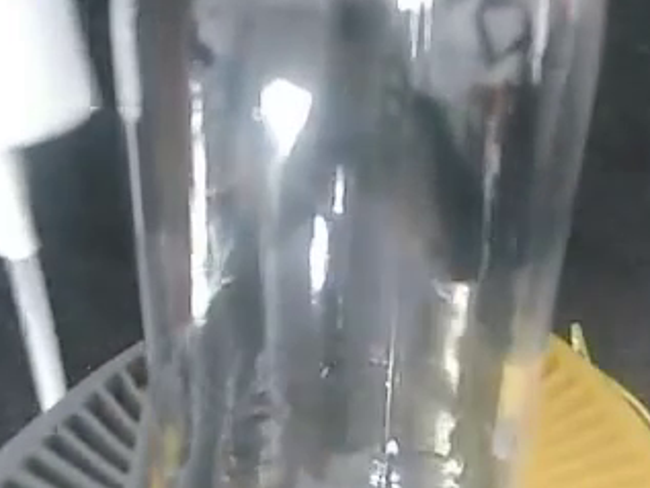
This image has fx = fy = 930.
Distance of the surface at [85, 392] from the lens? 144mm
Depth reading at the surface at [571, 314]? 144mm
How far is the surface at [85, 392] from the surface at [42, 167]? 36mm
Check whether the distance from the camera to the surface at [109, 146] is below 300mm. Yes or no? Yes
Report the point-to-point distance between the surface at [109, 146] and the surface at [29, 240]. 19mm
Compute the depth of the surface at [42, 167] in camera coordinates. 131mm
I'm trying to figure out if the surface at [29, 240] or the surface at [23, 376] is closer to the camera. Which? The surface at [29, 240]
